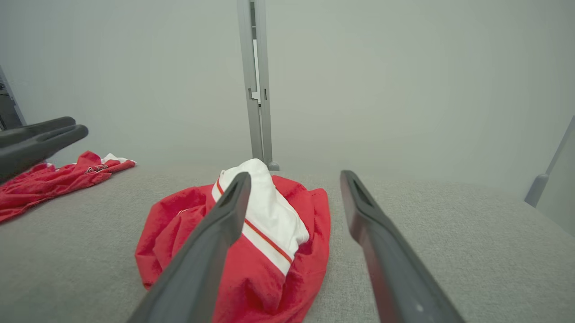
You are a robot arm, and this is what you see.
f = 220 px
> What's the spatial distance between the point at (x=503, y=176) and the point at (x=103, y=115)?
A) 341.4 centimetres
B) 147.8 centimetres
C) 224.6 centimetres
B) 147.8 centimetres
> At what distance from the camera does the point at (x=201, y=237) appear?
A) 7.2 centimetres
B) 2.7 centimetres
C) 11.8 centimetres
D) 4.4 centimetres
A) 7.2 centimetres
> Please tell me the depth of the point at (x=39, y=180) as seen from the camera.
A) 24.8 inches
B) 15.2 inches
B) 15.2 inches
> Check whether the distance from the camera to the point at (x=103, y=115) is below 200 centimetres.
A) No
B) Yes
B) Yes
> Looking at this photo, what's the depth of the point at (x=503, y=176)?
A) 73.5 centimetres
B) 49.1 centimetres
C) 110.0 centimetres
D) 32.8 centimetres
A) 73.5 centimetres
